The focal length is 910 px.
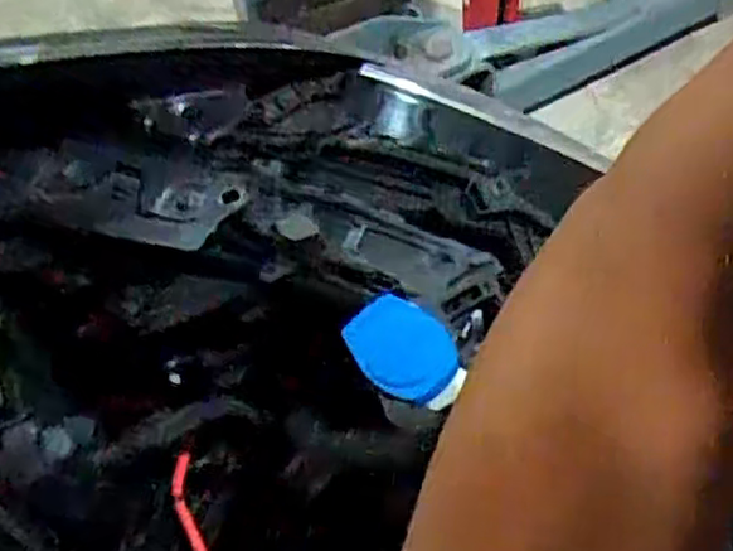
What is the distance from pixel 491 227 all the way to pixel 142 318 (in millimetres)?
267

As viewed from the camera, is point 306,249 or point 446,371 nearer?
point 446,371

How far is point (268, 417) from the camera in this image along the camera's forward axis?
0.742 metres

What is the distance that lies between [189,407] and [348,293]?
0.167 metres

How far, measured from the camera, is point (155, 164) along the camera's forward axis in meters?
0.683

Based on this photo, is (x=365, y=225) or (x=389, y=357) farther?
(x=365, y=225)

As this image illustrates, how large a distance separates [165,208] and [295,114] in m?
0.124

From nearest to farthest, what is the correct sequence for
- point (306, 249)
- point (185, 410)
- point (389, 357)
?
point (389, 357)
point (306, 249)
point (185, 410)

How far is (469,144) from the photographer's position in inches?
27.27

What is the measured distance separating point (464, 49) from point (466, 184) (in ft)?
3.389

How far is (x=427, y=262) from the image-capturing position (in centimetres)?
64.4

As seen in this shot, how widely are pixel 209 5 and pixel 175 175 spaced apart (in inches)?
79.02

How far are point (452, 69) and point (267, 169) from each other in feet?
3.206

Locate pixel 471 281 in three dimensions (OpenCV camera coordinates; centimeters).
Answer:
(7.4, 0.4, 63.6)

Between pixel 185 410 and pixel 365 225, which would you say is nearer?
pixel 365 225

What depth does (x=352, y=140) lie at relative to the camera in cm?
69.5

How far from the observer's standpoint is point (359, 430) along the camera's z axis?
2.440 feet

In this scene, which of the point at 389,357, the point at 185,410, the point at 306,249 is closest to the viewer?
the point at 389,357

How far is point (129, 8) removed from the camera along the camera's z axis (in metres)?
2.724

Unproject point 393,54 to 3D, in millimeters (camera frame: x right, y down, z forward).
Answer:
(46, -377, 1543)

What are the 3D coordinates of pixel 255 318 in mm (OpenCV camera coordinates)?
(-81, 31, 694)

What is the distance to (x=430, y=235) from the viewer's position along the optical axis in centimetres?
66.5

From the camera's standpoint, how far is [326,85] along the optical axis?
0.727 m
